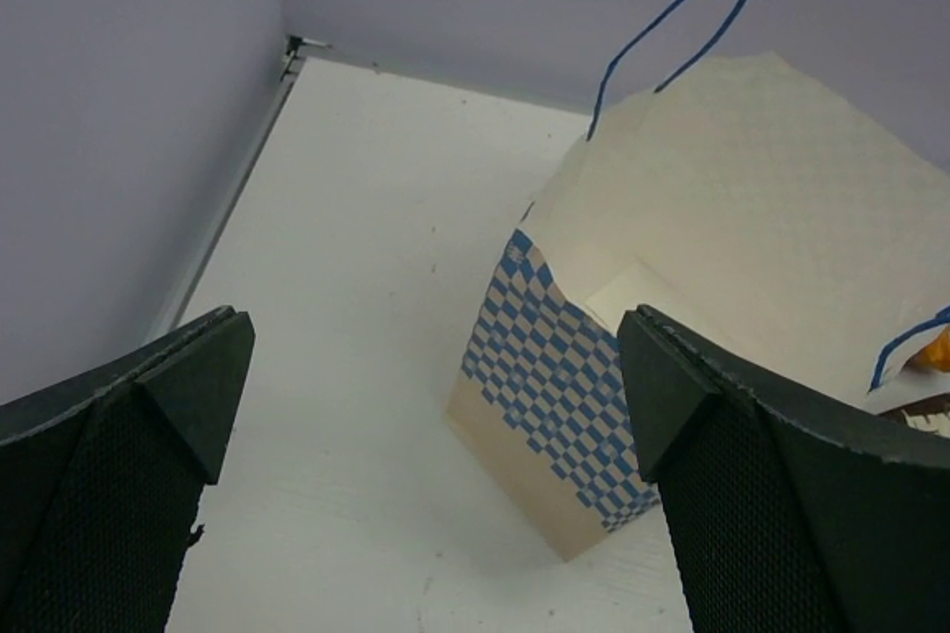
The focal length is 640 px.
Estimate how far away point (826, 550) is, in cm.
6.8
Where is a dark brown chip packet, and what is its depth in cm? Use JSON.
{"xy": [947, 415], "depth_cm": 54.7}
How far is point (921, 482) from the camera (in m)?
0.06
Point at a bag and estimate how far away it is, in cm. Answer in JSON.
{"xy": [739, 202], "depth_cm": 52.6}
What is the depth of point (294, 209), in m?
0.66
